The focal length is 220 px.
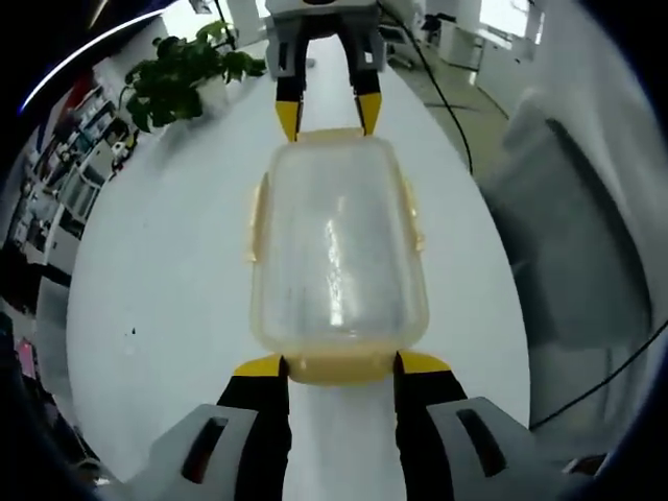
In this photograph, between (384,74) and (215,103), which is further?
(384,74)

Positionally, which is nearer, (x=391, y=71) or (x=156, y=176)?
(x=156, y=176)

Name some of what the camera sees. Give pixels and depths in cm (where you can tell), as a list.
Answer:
- clear plastic container [336,251]
- black cable [440,95]
- potted plant [183,73]
- grey chair [569,240]
- white table [157,292]: 26.0 cm

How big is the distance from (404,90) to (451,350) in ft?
1.761

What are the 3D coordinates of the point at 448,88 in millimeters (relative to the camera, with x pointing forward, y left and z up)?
(1818, -1266, 1901)

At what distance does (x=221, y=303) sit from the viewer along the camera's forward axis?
247 mm

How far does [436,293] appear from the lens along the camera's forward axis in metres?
0.229

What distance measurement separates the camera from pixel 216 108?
41.5 cm

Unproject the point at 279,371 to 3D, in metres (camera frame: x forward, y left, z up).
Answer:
(0.087, 0.027, -0.054)

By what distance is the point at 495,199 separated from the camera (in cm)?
26.7

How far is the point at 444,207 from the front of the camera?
272 mm

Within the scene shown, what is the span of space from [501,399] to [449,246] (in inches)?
8.26

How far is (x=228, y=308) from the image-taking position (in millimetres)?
243

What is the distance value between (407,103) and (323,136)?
12.81 inches

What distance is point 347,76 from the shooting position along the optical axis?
18.10 inches

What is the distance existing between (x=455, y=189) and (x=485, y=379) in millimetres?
258

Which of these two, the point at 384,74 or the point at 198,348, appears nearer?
the point at 198,348

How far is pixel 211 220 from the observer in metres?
0.300
